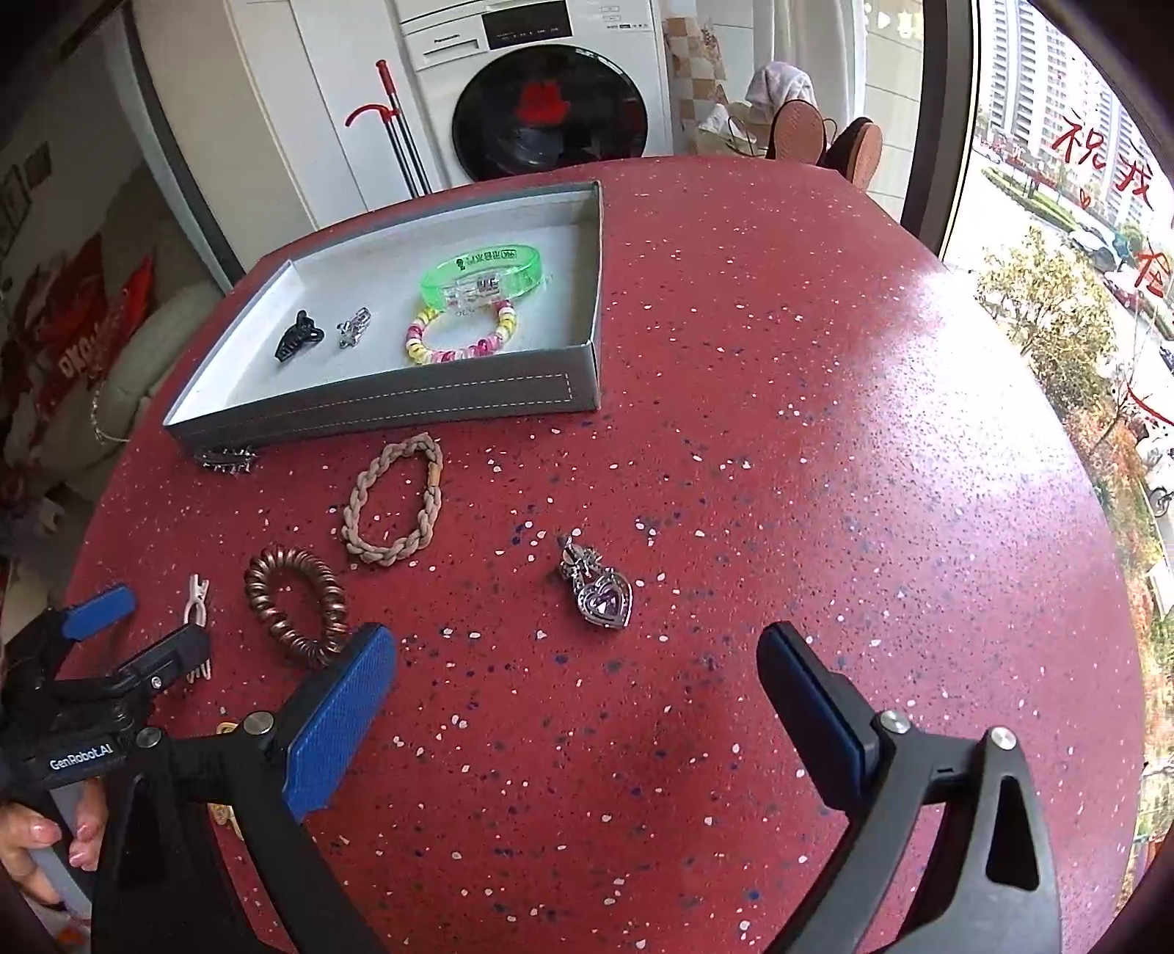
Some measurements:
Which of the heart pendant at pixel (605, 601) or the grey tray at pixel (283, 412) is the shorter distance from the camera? The heart pendant.
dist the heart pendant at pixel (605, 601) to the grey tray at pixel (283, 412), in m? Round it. 0.19 meters.
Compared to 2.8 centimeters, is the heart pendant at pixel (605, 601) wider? No.
